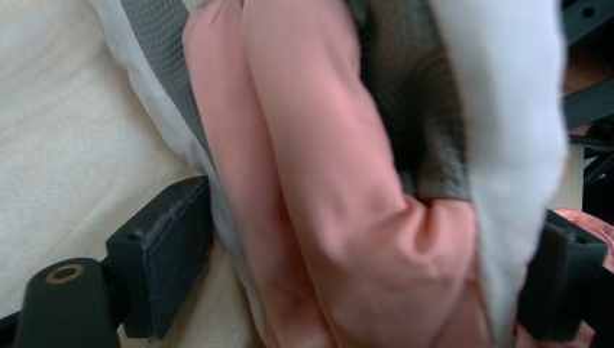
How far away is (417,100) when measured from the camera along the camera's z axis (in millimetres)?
63

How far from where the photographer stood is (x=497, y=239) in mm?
62

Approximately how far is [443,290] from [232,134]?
0.06 metres

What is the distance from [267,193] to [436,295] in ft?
0.13

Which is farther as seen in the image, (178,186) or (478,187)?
(178,186)

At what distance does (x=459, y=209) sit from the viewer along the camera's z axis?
0.200 ft

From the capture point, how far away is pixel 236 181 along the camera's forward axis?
7.3cm

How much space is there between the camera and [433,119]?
0.204 ft

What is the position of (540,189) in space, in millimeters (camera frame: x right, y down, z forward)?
(45, 3, 60)

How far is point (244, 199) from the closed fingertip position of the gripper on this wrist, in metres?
0.05

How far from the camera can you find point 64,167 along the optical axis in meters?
0.09

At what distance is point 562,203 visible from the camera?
19.8 cm

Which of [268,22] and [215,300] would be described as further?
[215,300]

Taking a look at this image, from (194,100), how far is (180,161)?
2.3cm

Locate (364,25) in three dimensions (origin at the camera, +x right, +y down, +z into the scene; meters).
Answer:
(0.012, -0.030, 0.062)

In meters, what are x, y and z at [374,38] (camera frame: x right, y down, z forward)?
(0.014, -0.027, 0.062)

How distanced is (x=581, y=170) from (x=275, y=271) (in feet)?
0.81

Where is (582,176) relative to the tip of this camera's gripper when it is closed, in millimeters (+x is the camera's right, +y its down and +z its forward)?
(182, -5, 103)

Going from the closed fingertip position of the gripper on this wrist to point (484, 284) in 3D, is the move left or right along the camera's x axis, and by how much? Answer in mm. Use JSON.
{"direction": "right", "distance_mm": 25}

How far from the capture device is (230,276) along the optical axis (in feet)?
0.29

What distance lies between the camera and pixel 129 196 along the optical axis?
0.318ft

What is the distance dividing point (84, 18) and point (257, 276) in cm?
10.5

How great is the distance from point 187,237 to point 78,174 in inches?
1.79

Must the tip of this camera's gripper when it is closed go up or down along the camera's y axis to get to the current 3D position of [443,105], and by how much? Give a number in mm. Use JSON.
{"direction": "up", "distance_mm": 20}

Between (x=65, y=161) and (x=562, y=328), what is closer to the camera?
(x=562, y=328)
